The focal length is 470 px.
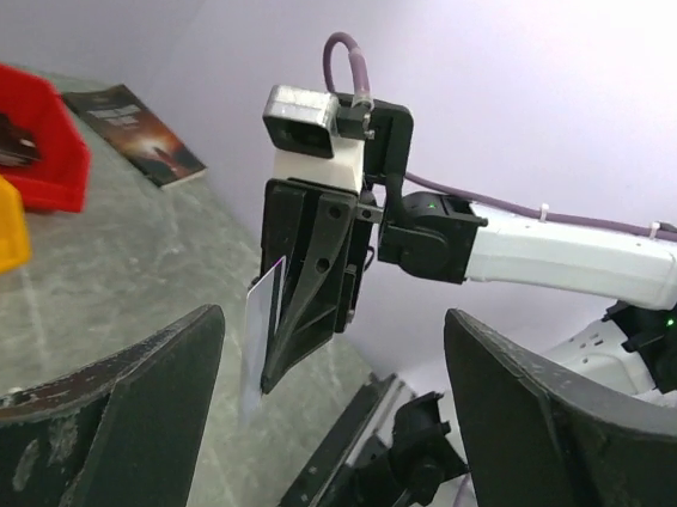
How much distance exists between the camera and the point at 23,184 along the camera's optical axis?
1.544ft

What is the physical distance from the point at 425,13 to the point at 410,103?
0.431ft

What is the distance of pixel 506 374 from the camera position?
0.333 ft

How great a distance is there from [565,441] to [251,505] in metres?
0.43

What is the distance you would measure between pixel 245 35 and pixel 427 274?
63.2cm

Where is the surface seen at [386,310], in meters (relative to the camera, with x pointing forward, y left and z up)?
(0.809, -0.083, -0.098)

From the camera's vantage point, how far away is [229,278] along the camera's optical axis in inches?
27.08

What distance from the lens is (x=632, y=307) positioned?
1.411 feet

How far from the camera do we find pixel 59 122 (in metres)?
0.54

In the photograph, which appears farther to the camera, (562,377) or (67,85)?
(67,85)

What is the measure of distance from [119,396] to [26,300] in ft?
1.39

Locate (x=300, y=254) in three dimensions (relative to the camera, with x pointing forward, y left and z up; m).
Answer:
(0.293, 0.024, 0.000)

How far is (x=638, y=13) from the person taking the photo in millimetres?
611

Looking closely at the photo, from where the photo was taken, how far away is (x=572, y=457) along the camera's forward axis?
7.5cm

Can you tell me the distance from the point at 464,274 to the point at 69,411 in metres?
0.35

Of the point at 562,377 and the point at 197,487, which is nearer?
the point at 562,377

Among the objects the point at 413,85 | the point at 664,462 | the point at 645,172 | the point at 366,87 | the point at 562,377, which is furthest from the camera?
the point at 413,85

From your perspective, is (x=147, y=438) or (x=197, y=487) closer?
(x=147, y=438)

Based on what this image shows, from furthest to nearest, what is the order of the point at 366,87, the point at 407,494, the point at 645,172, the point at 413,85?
the point at 413,85
the point at 645,172
the point at 407,494
the point at 366,87

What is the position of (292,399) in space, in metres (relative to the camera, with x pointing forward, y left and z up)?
(0.589, 0.058, -0.185)

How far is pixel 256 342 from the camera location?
0.804ft

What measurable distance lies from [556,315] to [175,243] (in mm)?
576

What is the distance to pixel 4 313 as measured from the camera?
0.40 m
